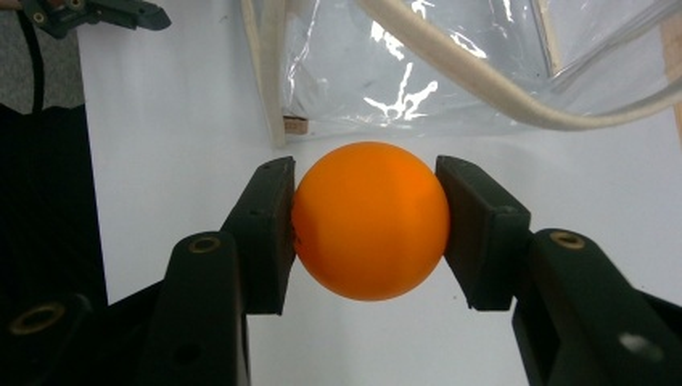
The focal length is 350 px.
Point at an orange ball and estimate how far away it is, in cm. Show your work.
Position in the image: (370, 213)
Endpoints: (293, 221), (447, 221)
Size in the image = 447 − 293 = 154 px
True size ≈ 4.1 cm
Distance = focal length × true size ÷ size in the image = 350 × 4.1 ÷ 154 = 9.3 cm
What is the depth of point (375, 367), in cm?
29.0
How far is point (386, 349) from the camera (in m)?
0.290
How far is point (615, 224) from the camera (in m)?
0.288
